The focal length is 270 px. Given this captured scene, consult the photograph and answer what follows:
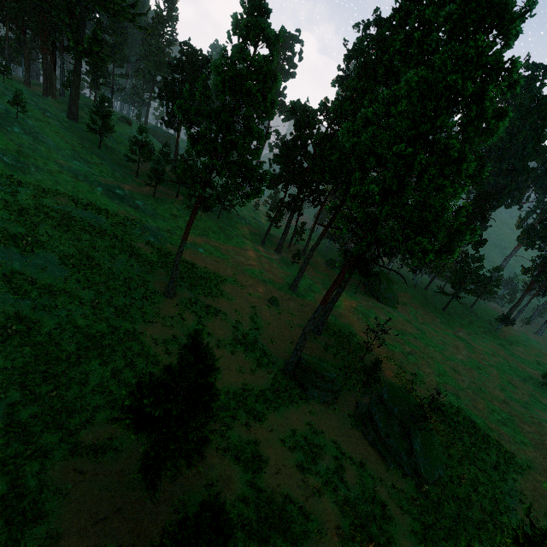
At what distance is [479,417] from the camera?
1221 inches

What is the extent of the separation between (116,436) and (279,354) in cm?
1607

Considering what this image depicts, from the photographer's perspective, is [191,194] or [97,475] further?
[191,194]

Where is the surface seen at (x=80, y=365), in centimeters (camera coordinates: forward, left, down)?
(1708, 1203, 574)

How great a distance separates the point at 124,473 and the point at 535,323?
3959 inches

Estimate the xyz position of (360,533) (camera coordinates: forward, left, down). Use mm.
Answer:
(15531, -4926, 14779)

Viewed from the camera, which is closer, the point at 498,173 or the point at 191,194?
the point at 191,194

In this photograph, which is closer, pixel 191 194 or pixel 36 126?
pixel 191 194

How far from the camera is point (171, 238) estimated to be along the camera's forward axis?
38188mm

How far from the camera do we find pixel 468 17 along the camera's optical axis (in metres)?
15.6

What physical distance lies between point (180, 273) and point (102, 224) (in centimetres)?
1047

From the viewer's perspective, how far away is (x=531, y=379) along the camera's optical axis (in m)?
46.6

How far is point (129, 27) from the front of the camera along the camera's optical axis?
253 feet

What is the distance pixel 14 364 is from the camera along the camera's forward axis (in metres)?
15.2

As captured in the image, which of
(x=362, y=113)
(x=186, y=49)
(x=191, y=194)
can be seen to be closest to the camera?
(x=362, y=113)

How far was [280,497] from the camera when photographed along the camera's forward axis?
15500mm

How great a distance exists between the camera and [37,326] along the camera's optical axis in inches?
693

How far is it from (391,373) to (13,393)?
33381 millimetres

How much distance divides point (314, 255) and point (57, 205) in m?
48.8

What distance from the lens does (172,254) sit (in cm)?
3431

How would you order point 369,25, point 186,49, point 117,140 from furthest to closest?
point 117,140 > point 186,49 > point 369,25

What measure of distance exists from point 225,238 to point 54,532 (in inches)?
1580

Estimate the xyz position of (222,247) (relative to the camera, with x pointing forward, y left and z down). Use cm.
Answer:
(4384, 815, -418)
